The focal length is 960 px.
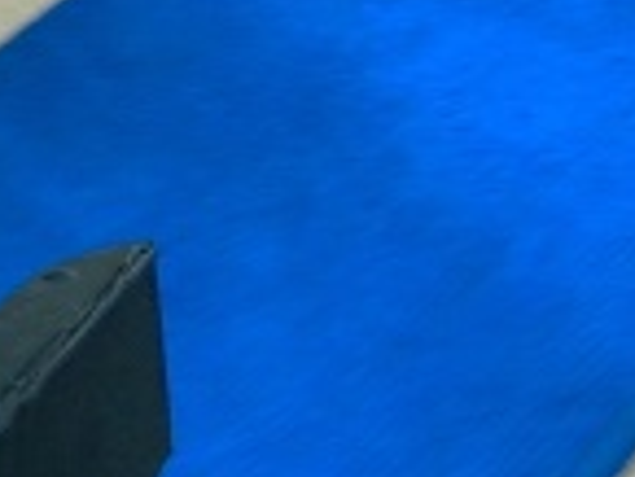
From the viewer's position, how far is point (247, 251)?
0.182 m

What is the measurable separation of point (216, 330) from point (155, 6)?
89 millimetres

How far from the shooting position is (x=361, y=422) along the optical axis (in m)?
0.159

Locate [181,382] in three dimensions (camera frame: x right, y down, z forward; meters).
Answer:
(-0.023, 0.025, 0.169)

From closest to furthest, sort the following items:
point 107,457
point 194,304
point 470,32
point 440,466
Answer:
point 107,457 < point 440,466 < point 194,304 < point 470,32

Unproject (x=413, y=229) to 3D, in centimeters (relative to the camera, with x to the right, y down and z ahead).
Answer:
(1.8, -0.2, 17.8)

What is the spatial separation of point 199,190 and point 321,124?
0.028 metres

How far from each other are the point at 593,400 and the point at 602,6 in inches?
3.44

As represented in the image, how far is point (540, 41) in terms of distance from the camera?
193 millimetres

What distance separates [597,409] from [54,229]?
11.1 cm

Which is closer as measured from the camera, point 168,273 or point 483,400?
point 483,400

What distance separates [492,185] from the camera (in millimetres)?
179

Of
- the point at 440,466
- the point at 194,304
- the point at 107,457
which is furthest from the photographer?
the point at 194,304

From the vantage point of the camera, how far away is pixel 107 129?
0.681 feet

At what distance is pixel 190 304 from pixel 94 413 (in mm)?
93

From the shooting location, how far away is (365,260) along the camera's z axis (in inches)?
6.93

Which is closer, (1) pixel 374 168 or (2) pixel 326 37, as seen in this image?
(1) pixel 374 168

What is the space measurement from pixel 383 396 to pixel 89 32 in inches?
4.59

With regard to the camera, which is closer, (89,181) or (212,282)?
(212,282)

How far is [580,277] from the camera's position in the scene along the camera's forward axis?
16.4cm

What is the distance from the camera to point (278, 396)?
0.539 feet

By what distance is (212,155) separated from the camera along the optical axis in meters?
0.197

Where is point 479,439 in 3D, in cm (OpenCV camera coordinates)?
(2.7, 3.3, 15.3)
